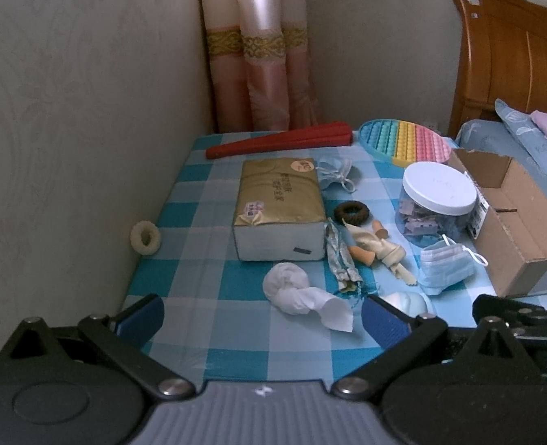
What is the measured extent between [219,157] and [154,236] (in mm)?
225

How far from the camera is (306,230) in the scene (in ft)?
1.016

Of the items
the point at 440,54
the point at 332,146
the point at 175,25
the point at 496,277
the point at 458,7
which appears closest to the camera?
the point at 496,277

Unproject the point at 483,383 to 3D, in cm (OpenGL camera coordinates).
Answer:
(4.9, -3.7, -5.0)

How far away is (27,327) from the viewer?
72 mm

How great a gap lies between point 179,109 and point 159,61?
0.112m

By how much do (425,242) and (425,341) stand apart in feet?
0.975

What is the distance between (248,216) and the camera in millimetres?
310

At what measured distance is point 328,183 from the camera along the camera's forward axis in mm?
439

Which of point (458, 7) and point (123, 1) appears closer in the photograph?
point (123, 1)

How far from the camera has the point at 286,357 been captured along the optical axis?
0.826 feet

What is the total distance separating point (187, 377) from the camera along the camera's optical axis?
0.237m

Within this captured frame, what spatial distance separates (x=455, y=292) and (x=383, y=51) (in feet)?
3.668

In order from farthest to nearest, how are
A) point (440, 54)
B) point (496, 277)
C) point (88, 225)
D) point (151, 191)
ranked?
1. point (440, 54)
2. point (151, 191)
3. point (496, 277)
4. point (88, 225)

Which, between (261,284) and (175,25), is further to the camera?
(175,25)

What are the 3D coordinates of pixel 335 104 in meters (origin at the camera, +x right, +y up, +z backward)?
(0.266, 0.504, -1.219)

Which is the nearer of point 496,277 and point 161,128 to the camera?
point 496,277

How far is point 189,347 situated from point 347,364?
0.145 metres

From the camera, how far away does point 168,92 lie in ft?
1.446

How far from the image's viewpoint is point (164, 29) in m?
0.391

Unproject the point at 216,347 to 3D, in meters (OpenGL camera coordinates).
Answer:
(-0.052, -0.116, -0.261)

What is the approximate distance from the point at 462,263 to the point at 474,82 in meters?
1.052

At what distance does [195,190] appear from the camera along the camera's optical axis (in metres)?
0.460
